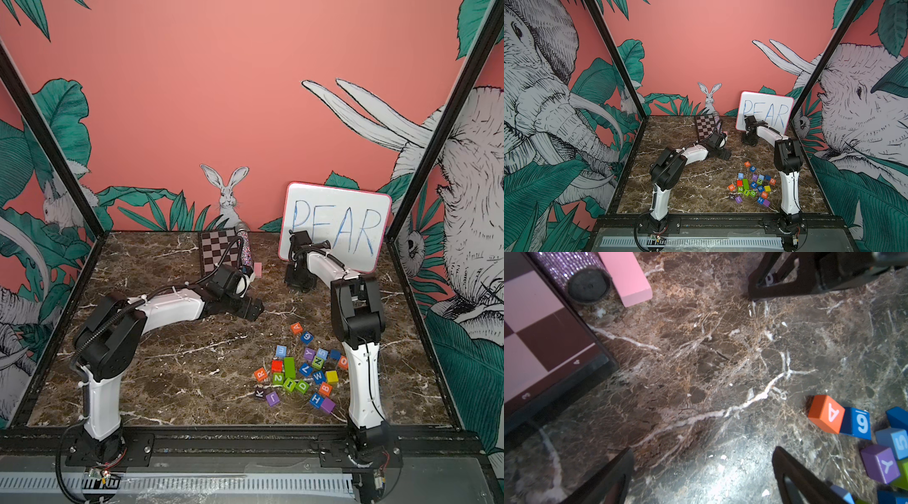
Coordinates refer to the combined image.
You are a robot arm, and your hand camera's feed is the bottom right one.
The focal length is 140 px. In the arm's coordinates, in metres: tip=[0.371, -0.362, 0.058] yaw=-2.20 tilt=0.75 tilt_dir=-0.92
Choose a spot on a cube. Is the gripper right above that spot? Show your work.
Cube: at (826, 414)
Where the gripper would land: (692, 443)
Gap right in the image ≈ 0.145 m
Gap up in the image ≈ 0.022 m
Image right, in the arm's axes = (cos(yaw), sin(yaw)) = (cos(-2.20), sin(-2.20)) = (-0.589, -0.808)
Image up, in the arm's axes = (-sin(yaw), cos(yaw)) = (0.808, -0.589)
Move = gap right · image right + gap up · image up = 0.145 · (-0.589, -0.808) + 0.022 · (0.808, -0.589) = (-0.068, -0.130) m
Target = tip + move = (0.371, -0.362) + (-0.068, -0.130) = (0.303, -0.492) m
Length of the move = √((-0.068)² + (-0.130)²) = 0.147 m
Lined up (within 0.02 m)? 0.147 ≥ 0.02, so no
